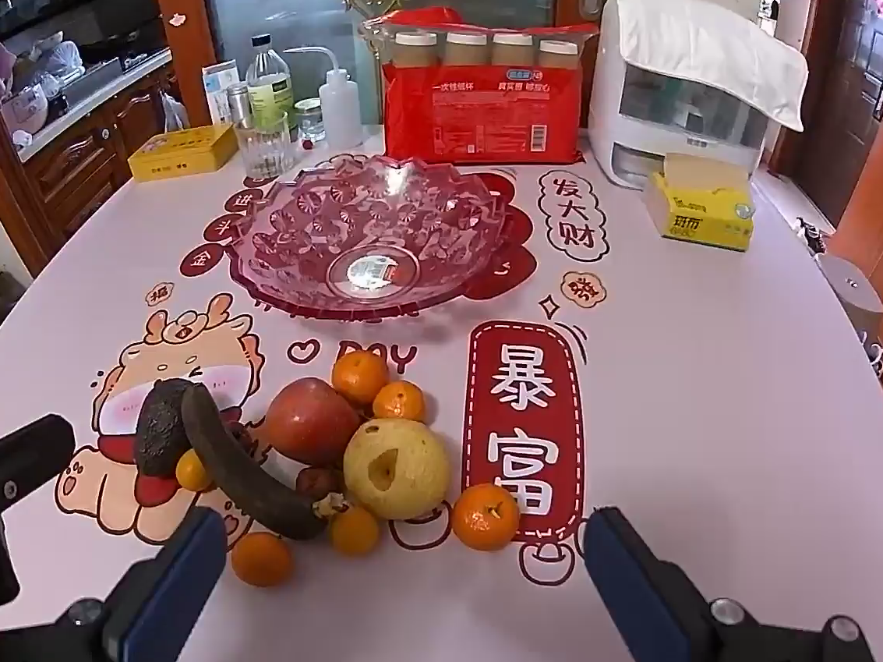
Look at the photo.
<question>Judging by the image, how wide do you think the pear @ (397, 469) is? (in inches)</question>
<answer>2.8 inches</answer>
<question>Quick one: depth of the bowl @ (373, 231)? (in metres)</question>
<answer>0.529 metres</answer>
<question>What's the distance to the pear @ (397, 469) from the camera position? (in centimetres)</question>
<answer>29.3 centimetres</answer>
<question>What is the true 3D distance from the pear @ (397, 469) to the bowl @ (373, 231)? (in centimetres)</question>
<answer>32.7 centimetres</answer>
